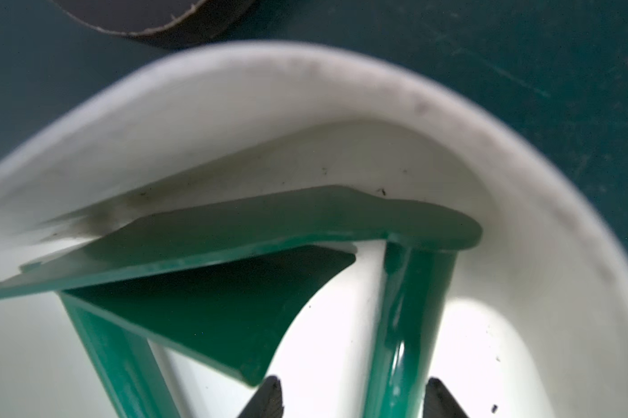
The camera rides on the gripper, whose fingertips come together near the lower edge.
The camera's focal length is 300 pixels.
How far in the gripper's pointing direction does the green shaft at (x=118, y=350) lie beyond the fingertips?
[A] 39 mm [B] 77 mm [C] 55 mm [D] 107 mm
[A]
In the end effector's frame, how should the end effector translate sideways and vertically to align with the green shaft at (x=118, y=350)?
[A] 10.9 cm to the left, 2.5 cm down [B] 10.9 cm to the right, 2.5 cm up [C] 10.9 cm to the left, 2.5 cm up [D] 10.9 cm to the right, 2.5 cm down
[A]
